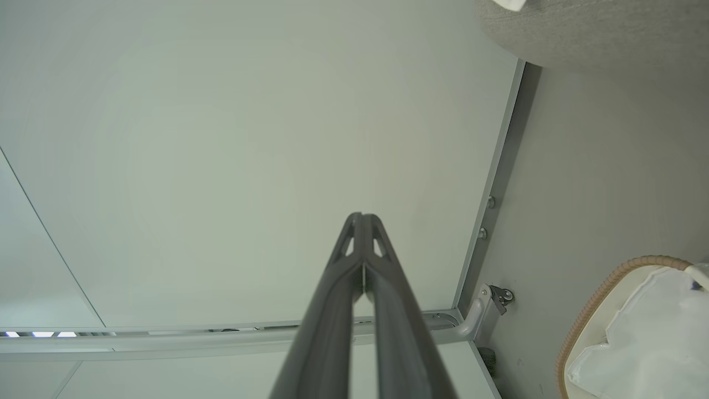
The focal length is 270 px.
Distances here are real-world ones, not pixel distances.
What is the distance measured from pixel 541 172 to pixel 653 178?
24.0 cm

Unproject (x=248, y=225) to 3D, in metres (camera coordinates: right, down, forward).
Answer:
(-0.284, 0.072, 0.732)

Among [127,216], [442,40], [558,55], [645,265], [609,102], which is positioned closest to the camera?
[558,55]

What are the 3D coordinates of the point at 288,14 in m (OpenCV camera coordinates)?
(-0.129, -0.365, 0.528)

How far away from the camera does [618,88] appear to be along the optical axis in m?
0.449

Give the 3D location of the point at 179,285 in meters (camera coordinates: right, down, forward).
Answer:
(-0.523, 0.258, 0.805)

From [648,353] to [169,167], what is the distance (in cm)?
94.2

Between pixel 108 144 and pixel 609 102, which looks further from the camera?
pixel 108 144

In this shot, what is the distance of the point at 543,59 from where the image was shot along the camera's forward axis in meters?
0.284

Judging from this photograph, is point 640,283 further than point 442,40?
No

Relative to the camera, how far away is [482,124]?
25.89 inches

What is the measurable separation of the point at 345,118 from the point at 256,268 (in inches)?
19.82

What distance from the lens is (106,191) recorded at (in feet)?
2.127

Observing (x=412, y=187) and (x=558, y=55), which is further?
(x=412, y=187)

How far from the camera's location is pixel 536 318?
0.659m

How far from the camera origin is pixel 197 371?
0.725 metres

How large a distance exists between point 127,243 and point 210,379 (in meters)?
0.428

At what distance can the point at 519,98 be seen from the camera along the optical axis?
0.705 meters

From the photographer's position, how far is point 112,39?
514mm

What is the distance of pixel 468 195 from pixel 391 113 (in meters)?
0.319

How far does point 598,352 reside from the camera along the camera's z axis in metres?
0.378

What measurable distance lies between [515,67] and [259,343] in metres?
0.990

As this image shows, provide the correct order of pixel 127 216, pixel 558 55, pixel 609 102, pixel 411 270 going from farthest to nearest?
1. pixel 411 270
2. pixel 127 216
3. pixel 609 102
4. pixel 558 55
